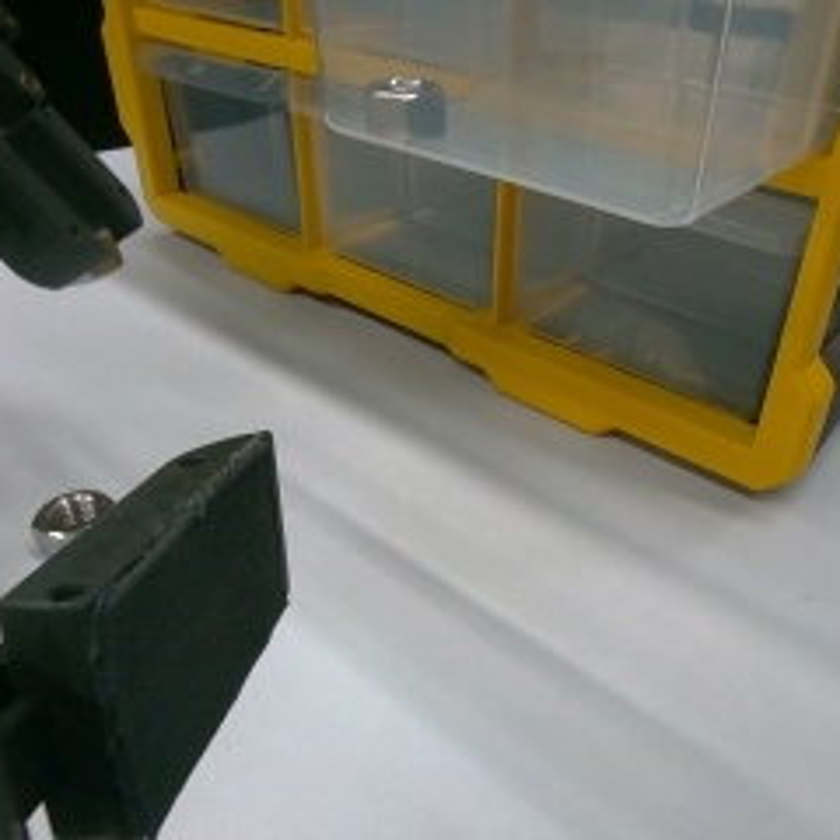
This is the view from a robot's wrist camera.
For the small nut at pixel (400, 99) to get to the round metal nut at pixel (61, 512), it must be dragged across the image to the left.
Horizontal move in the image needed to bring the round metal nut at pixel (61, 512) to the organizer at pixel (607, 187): right.
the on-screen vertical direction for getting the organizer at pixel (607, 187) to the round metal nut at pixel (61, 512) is down
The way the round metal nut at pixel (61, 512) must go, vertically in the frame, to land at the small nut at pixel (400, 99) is up.
